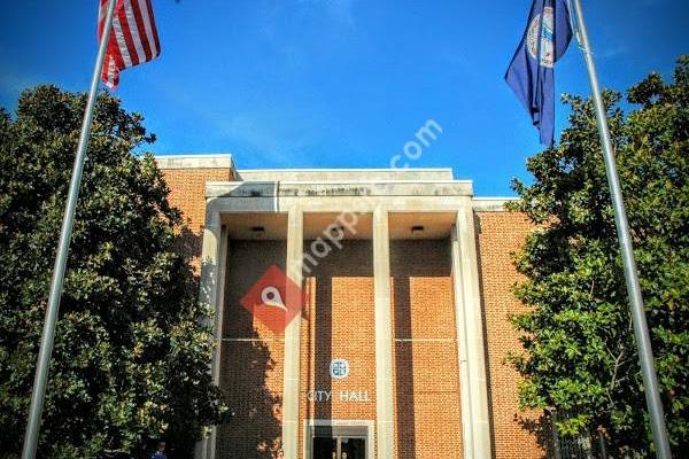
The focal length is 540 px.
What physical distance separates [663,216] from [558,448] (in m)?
10.1

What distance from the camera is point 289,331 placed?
61.1 ft

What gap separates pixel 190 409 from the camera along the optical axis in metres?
15.3

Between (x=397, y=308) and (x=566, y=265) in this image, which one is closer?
(x=566, y=265)

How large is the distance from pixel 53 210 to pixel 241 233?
31.2 ft

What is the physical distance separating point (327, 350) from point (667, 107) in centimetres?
1423

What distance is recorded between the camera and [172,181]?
70.6ft

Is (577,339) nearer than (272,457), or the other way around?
(577,339)

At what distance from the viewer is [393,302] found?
2198cm

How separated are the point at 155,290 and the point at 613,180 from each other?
11720mm

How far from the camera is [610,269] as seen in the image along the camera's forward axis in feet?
41.0

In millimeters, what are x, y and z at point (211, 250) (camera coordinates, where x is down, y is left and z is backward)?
(776, 4845, -19766)

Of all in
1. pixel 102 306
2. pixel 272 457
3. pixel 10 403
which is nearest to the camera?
pixel 10 403

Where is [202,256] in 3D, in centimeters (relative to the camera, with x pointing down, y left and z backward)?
(99, 519, -1981)

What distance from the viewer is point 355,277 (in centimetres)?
2238

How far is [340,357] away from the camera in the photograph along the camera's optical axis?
2139cm

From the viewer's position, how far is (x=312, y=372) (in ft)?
69.6

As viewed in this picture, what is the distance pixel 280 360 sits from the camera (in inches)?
842

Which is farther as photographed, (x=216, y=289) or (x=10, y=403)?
(x=216, y=289)

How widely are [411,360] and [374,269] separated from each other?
14.6ft

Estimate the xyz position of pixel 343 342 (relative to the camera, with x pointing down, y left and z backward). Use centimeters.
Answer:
(452, 2, -2162)

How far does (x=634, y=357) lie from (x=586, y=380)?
3.72ft

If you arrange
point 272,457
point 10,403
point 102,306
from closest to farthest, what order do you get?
1. point 10,403
2. point 102,306
3. point 272,457
